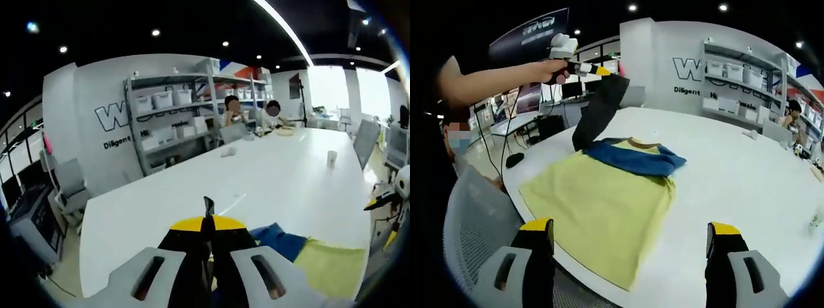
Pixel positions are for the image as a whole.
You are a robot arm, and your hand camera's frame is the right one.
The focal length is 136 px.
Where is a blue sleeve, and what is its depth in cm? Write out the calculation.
Location: (635, 160)
Opposite edges: (590, 156), (683, 163)
Size in pixels = sqrt((683 - 590)^2 + (163 - 156)^2) = 93 px
True size ≈ 28.9 cm
Depth = focal length * true size / size in pixels = 136 * 28.9 / 93 = 42.3 cm
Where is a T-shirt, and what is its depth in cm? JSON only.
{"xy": [600, 208], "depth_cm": 25.5}
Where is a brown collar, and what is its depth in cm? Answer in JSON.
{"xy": [637, 144], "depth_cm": 47.2}
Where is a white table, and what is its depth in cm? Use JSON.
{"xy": [734, 173], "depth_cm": 32.2}
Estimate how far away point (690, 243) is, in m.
0.178
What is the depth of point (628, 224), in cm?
22.2
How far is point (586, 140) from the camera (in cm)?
44.7
